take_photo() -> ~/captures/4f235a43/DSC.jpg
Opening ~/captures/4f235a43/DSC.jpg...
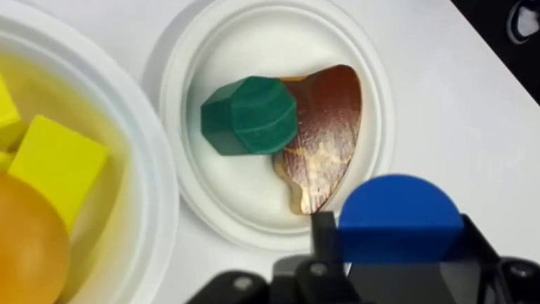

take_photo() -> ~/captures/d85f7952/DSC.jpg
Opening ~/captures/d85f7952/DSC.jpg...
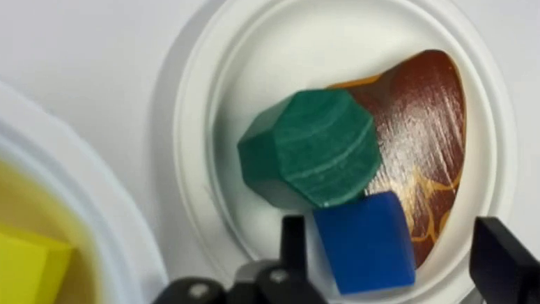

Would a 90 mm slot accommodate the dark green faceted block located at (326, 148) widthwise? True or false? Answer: true
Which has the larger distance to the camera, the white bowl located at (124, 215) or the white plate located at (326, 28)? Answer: white plate
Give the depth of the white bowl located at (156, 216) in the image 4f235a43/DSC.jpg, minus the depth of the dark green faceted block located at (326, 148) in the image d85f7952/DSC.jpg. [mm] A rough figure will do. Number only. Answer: 49
